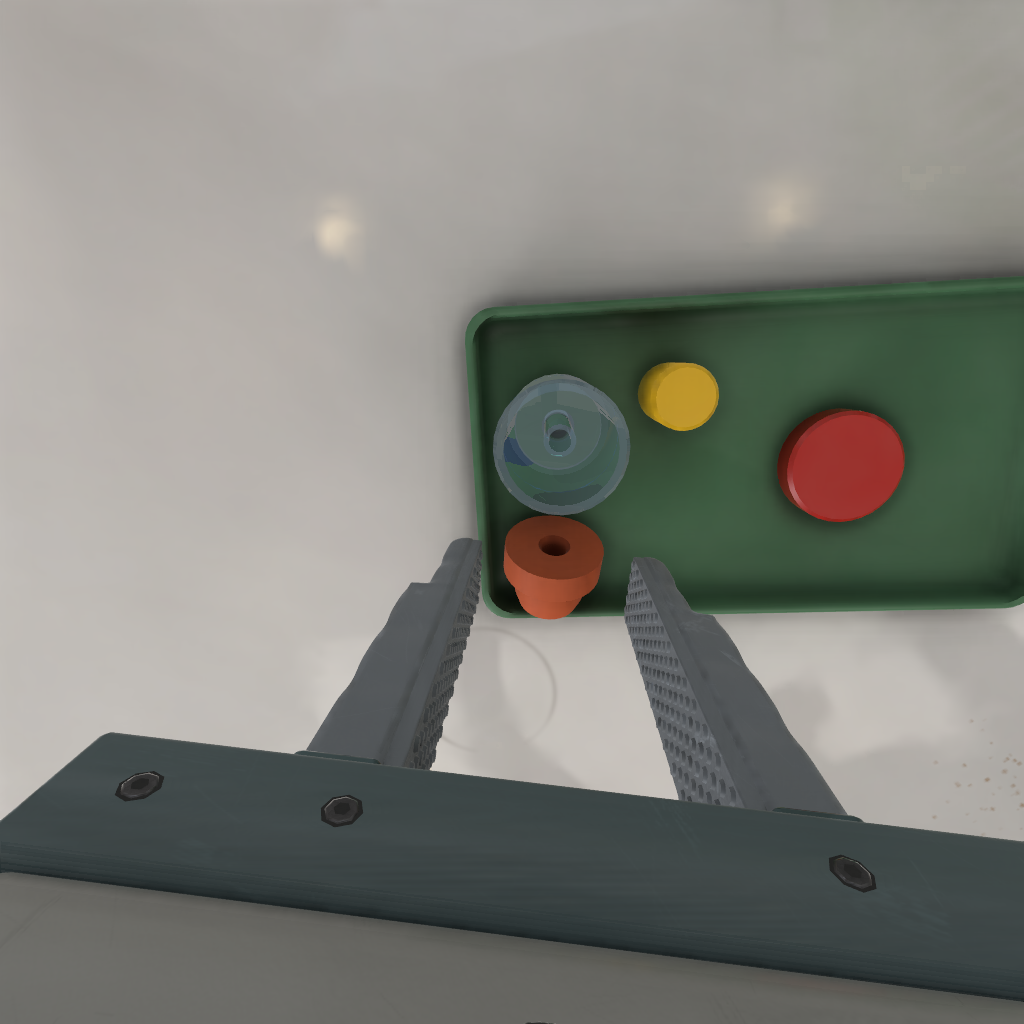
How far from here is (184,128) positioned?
0.741 feet

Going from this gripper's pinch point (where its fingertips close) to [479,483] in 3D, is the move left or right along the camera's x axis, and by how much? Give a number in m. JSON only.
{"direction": "left", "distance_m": 0.029}

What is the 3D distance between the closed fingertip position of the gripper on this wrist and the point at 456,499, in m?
0.072

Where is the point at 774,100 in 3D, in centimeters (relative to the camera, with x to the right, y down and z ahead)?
(9.7, -15.2, 21.2)

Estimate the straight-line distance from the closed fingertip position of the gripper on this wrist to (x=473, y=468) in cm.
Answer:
7.2

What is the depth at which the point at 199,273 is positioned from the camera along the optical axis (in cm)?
23.9

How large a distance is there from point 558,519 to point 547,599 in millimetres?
39

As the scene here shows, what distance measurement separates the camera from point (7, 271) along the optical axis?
24.4 cm

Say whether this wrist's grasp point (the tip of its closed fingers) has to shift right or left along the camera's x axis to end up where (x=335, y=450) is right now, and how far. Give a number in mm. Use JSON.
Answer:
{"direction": "left", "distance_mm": 94}

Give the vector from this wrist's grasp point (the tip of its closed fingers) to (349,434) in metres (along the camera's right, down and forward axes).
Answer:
(-0.087, -0.058, 0.047)

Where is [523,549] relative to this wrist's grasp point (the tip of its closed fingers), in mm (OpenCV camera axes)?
(-11, -9, 23)

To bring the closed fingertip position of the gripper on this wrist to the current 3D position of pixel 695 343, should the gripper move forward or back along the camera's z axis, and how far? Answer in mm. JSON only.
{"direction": "forward", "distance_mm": 24}

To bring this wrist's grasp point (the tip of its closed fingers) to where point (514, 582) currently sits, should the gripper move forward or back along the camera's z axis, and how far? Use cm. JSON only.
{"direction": "forward", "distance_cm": 2.1}

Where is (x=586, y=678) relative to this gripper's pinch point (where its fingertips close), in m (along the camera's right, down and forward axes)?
(0.021, 0.056, 0.071)

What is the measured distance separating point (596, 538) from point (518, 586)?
0.039 metres

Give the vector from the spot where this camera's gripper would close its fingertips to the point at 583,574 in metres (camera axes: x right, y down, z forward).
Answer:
(0.012, 0.000, 0.013)

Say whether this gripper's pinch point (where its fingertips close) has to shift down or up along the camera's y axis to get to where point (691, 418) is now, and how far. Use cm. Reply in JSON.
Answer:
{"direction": "up", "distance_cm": 5.8}

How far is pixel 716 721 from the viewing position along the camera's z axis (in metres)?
0.110

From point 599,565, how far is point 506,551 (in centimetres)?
3.7

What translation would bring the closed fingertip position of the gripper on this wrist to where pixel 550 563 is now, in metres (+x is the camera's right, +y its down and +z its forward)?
(0.000, -0.004, 0.017)
